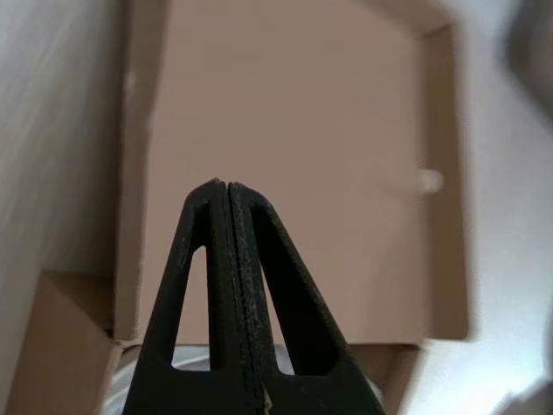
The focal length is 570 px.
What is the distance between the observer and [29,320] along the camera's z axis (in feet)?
1.039

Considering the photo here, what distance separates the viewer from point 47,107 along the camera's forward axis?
0.305m

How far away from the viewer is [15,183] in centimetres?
30.1

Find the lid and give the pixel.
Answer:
(291,166)

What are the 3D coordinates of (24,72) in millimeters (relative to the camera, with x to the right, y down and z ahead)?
(-140, -75, 297)

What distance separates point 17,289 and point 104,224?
0.065 m

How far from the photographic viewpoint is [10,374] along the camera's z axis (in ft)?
1.030

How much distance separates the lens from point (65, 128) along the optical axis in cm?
31.3

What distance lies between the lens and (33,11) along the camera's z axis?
0.977 ft

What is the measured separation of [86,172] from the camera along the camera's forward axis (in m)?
0.323

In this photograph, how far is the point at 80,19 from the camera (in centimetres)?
31.5

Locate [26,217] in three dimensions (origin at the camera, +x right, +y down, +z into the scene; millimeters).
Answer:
(-144, 5, 307)
